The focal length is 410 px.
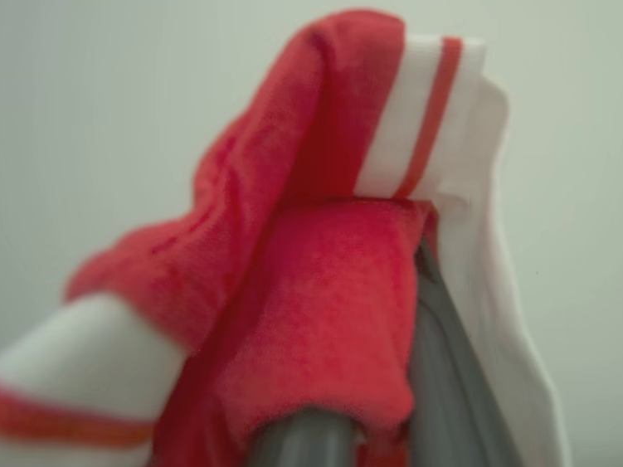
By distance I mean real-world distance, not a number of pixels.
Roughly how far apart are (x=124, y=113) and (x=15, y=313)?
408 mm

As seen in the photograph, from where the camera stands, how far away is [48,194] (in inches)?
30.01

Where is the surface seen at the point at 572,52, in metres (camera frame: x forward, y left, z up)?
(0.669, -0.454, 0.317)

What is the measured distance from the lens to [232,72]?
0.729m

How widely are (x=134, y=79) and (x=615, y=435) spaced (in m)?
1.104

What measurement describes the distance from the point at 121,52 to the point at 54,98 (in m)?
0.137

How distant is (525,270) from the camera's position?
0.711 m

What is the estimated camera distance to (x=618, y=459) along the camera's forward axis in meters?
0.692

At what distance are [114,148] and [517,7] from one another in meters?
0.731

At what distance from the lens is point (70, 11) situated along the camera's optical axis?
28.99 inches

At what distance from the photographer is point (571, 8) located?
666 millimetres

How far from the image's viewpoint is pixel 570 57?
670 mm

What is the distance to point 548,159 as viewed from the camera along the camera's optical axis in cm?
69.1

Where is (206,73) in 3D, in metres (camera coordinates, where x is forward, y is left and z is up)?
(0.732, 0.176, 0.272)

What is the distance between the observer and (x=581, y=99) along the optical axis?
0.673 m

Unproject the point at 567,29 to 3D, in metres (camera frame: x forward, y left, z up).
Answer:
(0.670, -0.443, 0.357)

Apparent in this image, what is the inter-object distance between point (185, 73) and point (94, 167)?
22.4 cm

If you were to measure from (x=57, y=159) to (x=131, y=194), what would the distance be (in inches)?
5.30
